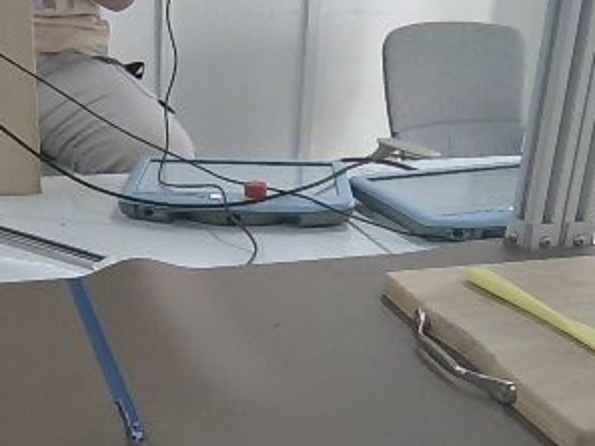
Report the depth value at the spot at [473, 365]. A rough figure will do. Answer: About 570 millimetres
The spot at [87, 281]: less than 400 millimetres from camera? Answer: No
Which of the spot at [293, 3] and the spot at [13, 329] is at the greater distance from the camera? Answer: The spot at [293, 3]
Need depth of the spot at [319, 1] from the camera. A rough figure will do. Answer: About 2728 millimetres
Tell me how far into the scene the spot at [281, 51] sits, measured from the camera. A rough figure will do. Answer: About 2735 millimetres
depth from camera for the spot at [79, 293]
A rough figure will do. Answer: About 651 millimetres
